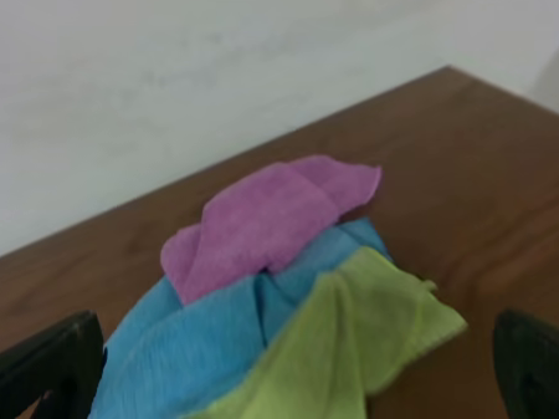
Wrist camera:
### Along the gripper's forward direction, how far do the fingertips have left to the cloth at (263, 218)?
293 mm ahead.

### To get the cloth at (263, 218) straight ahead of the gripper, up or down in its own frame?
Go down.

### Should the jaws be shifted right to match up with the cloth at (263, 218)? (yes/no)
No.

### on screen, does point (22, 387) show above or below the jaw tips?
Point (22, 387) appears below the jaw tips in the frame.

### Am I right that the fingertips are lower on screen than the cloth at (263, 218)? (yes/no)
Yes.

